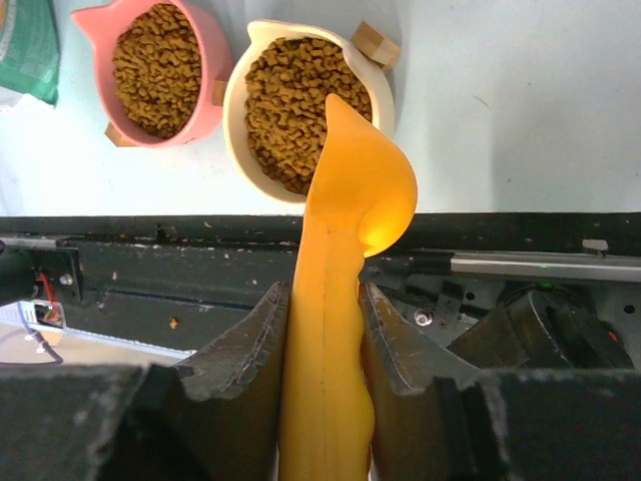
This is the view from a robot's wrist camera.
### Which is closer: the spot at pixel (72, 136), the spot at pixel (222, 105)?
the spot at pixel (222, 105)

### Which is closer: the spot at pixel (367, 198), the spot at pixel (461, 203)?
the spot at pixel (367, 198)

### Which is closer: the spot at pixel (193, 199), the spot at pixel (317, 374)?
the spot at pixel (317, 374)

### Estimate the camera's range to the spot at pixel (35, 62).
429 millimetres

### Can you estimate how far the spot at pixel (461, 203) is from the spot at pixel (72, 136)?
434 millimetres

